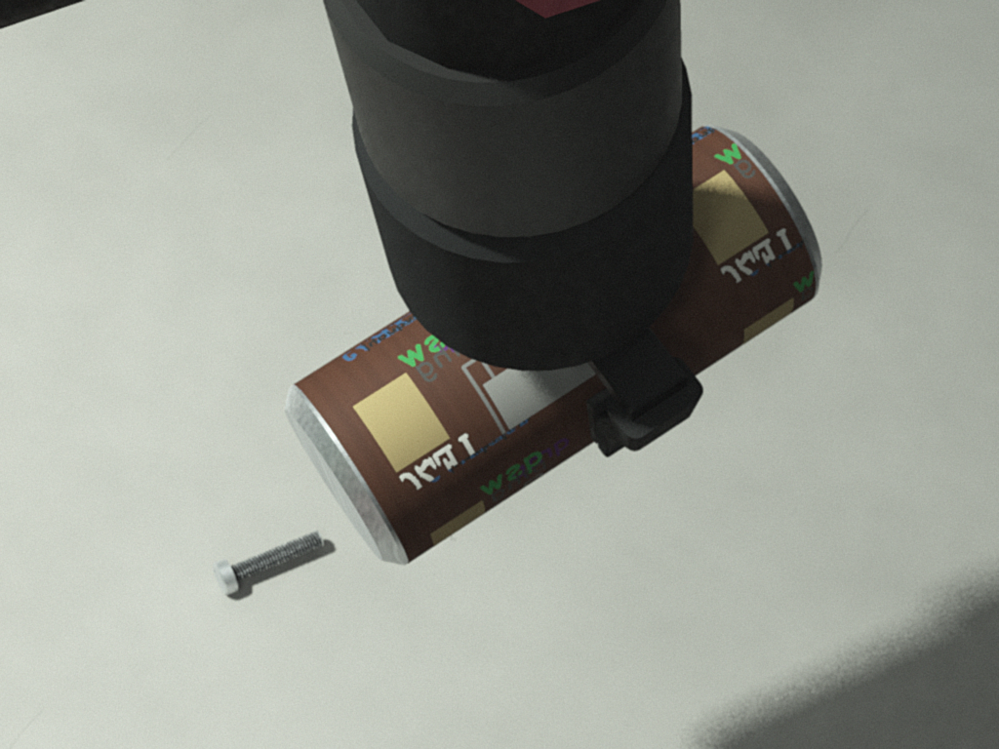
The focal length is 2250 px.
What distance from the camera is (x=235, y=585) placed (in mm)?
738

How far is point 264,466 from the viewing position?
0.773 m

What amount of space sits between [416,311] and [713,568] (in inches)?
11.19

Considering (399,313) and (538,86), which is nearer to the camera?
(538,86)

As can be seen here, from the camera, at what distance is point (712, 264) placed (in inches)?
21.74

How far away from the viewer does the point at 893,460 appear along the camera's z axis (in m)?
0.789

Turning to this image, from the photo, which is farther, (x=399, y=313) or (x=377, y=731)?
(x=399, y=313)

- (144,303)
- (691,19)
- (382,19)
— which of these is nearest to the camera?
(382,19)

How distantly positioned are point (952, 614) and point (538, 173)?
0.382 m

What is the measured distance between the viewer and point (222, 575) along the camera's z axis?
0.735 m

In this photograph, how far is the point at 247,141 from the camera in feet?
2.806

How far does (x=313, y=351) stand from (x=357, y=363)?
0.254 m

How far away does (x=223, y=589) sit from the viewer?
0.739 metres

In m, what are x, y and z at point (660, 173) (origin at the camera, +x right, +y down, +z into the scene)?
(0.033, -0.041, 0.454)

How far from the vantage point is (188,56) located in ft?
2.882

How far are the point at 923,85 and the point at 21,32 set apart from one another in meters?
0.355

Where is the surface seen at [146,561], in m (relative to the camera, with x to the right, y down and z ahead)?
(-0.117, 0.062, 0.749)
